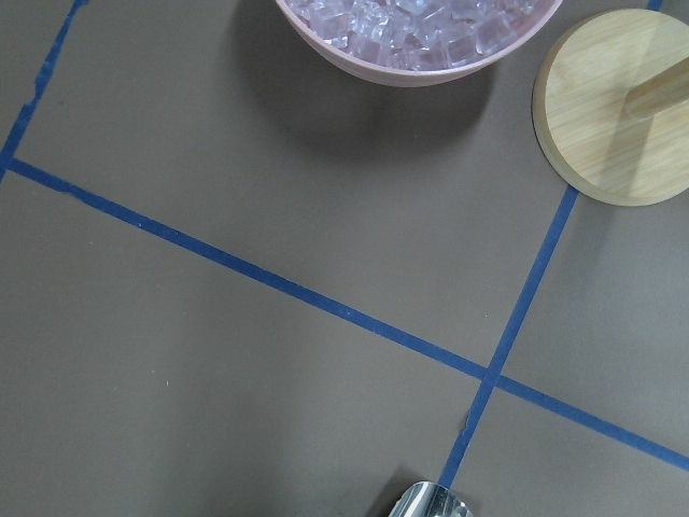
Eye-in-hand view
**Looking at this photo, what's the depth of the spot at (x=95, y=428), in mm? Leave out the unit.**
365

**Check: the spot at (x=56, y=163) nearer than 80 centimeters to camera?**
Yes.

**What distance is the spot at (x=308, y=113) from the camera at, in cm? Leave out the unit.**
37.8

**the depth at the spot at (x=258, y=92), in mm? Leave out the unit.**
377

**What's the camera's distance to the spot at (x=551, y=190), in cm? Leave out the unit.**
38.2

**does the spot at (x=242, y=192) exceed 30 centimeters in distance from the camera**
Yes.

